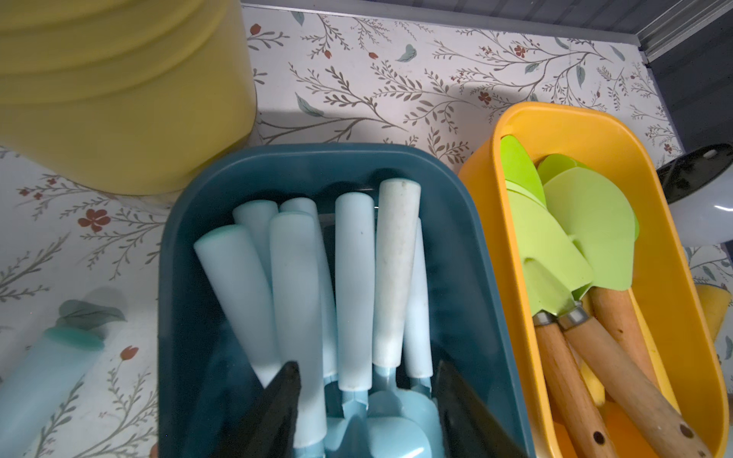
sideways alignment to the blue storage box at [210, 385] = 0.075 m left.
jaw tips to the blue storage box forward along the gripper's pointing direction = 0.016 m.
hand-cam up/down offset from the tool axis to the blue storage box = 0.031 m down.
